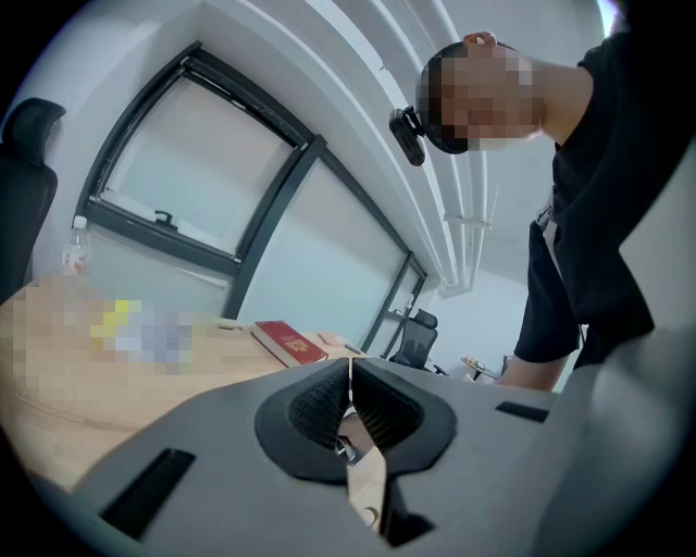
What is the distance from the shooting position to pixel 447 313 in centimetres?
275.7

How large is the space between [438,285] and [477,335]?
1.136 m

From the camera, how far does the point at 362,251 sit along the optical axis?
1.552 metres

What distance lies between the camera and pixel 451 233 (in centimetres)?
160.0

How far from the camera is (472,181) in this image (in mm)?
847

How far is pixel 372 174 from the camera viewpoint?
3.402 feet

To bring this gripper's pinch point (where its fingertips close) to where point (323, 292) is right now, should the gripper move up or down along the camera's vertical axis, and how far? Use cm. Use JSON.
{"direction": "down", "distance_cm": 7.6}

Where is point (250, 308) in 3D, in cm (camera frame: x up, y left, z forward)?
(-21.0, 65.3, 99.3)

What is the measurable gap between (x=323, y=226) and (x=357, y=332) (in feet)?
4.375

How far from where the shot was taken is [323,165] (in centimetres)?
100.2

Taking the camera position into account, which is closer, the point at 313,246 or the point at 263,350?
the point at 263,350

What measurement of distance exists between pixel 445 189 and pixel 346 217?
31.99 inches

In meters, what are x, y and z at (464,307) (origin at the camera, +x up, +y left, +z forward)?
(-0.556, -2.127, 2.618)

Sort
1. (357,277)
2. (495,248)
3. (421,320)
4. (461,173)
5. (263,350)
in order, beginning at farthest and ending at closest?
(495,248) > (421,320) > (357,277) > (461,173) > (263,350)

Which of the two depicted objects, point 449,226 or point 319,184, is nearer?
point 319,184

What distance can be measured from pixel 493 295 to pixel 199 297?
3796 mm

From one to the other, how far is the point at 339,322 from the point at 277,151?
152.8 centimetres

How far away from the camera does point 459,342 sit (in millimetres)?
2469

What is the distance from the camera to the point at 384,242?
5.665 feet

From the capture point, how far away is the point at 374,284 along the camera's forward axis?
1858mm

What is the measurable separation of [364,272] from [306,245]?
0.735 metres

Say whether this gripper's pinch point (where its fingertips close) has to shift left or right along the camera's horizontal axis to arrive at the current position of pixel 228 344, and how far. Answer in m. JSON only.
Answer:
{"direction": "left", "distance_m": 0.402}

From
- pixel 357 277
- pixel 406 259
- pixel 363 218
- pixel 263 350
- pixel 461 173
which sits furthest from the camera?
pixel 406 259

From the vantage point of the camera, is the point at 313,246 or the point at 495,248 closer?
the point at 313,246

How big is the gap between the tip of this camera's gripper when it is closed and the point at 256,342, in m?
0.596

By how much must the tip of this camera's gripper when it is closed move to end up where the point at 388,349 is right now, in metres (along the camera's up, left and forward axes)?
(-1.269, -0.720, 2.681)

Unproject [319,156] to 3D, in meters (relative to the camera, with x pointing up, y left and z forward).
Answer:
(0.801, 0.194, 0.935)
